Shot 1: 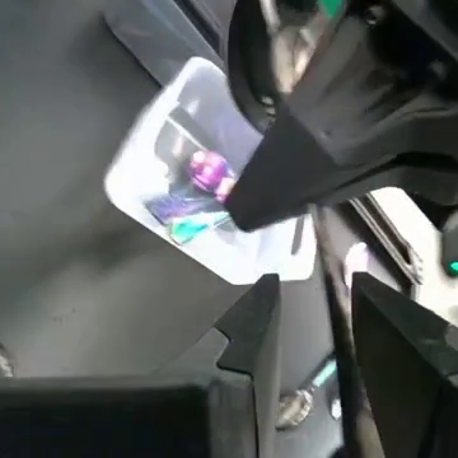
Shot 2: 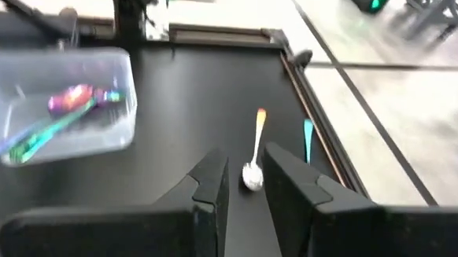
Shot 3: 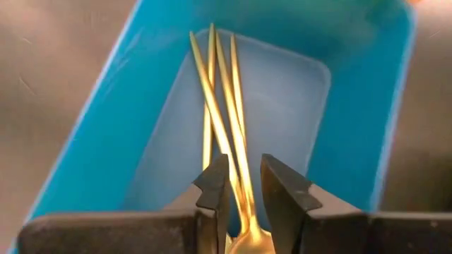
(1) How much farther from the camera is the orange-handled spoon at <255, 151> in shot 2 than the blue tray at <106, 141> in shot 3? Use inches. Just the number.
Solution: 13
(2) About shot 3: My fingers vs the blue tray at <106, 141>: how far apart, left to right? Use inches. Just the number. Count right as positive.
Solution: -3
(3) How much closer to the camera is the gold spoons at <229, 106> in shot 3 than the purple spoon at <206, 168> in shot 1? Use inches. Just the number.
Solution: 10
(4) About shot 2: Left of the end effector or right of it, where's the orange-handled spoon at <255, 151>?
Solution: right
